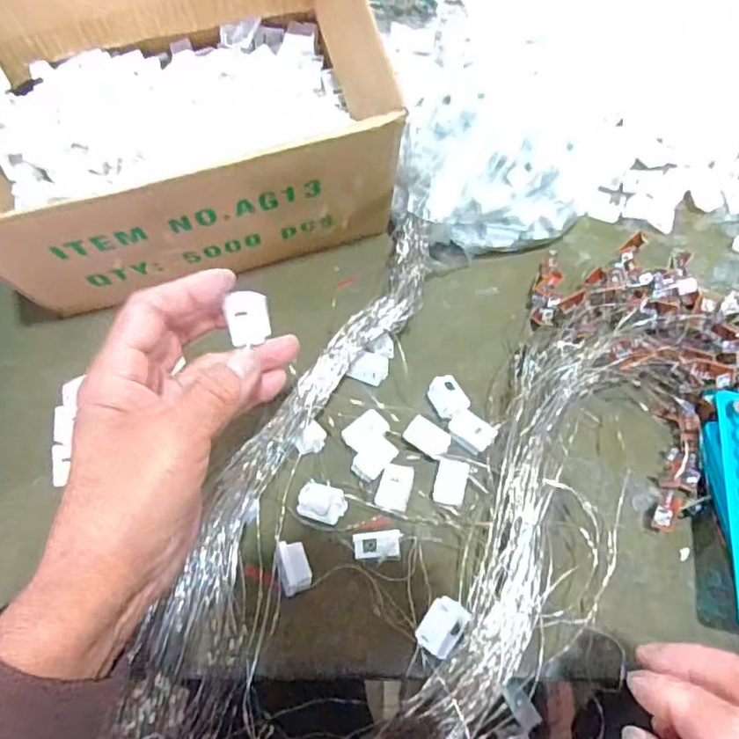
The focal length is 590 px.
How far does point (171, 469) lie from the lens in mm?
234

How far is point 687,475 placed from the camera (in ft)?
1.11

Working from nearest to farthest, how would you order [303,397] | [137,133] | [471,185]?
[303,397] < [471,185] < [137,133]

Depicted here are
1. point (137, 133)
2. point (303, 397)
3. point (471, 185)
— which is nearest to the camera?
point (303, 397)

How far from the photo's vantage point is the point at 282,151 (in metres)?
0.33

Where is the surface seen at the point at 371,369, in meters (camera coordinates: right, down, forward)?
(0.001, 0.000, 0.394)

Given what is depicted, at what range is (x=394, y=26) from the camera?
21.92 inches

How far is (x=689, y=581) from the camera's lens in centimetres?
31.5

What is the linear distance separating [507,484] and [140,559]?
0.19 meters

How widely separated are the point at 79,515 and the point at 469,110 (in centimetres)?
34.8

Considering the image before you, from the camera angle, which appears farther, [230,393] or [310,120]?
[310,120]

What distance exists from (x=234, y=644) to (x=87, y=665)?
8.6cm

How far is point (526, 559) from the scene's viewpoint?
0.31 m

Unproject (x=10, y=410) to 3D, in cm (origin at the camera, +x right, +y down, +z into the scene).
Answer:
(-25.4, 2.9, 41.6)

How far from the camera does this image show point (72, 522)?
22.5cm

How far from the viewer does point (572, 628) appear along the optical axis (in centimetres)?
30.4

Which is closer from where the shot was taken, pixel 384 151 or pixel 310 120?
pixel 384 151

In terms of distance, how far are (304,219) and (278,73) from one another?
14.7 centimetres

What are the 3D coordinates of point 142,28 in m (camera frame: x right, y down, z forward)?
(-0.172, -0.258, 0.446)

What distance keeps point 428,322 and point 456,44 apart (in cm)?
33.9

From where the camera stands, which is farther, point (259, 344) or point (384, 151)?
point (384, 151)

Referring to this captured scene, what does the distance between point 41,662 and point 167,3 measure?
44.5 cm

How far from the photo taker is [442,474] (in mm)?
351
